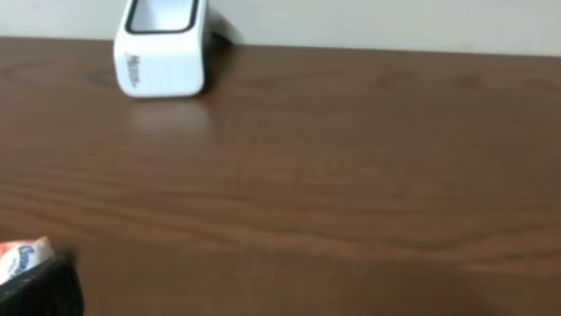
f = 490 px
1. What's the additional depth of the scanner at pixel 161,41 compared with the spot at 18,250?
Approximately 7.1 in.
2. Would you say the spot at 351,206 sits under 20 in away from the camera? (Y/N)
Y
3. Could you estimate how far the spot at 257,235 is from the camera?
Roughly 13.5 in from the viewpoint.
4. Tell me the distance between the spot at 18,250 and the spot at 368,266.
~8.2 in
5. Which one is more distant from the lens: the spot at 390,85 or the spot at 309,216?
The spot at 390,85 lies farther out.
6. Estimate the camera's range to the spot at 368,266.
It's roughly 12.3 in from the lens.
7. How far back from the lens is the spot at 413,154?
Maybe 16.0 in.
